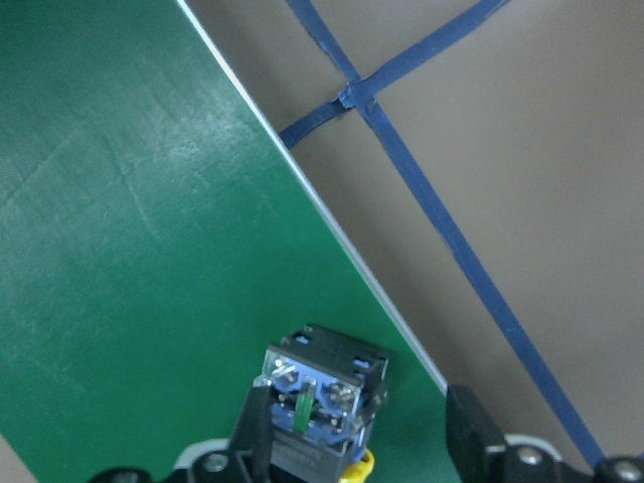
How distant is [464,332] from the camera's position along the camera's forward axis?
240mm

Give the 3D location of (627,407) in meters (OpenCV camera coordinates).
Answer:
(0.157, 0.086, 0.241)

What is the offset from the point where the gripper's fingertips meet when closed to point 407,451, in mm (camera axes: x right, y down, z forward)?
(19, 20, 14)

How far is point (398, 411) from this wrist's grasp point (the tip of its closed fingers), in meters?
0.021

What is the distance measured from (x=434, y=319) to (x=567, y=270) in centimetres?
7.1

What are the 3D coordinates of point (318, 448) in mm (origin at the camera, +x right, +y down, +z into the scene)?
(-2, 64, 145)

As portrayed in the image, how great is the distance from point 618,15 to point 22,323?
0.962ft

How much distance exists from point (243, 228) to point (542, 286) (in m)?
0.158

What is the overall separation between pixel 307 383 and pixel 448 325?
0.377 feet

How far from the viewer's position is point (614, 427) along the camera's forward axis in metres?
0.242

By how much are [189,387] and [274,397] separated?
40 millimetres

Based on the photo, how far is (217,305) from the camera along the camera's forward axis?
0.170 meters

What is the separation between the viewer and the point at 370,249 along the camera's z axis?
0.237 metres

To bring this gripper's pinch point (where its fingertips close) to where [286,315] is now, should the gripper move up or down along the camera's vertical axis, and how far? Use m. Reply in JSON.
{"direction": "up", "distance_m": 0.031}

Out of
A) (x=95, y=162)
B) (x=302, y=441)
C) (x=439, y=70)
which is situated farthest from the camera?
(x=439, y=70)

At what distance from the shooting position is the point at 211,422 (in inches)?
6.85

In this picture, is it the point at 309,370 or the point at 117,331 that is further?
the point at 117,331

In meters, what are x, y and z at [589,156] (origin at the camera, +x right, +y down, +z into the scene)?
(0.131, -0.042, 0.230)

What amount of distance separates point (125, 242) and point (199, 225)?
28mm

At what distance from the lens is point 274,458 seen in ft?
0.486

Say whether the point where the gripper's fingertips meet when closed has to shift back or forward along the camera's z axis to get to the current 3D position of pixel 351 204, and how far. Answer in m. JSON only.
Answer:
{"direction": "forward", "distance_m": 0.075}

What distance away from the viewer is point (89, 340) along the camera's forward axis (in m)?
0.172

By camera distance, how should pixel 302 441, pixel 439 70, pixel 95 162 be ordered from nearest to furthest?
pixel 302 441 < pixel 95 162 < pixel 439 70

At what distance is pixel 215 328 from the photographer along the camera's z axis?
17.1cm

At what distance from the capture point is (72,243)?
0.169 m

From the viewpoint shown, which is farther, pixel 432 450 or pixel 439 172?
pixel 439 172

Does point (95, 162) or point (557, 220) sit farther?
point (557, 220)
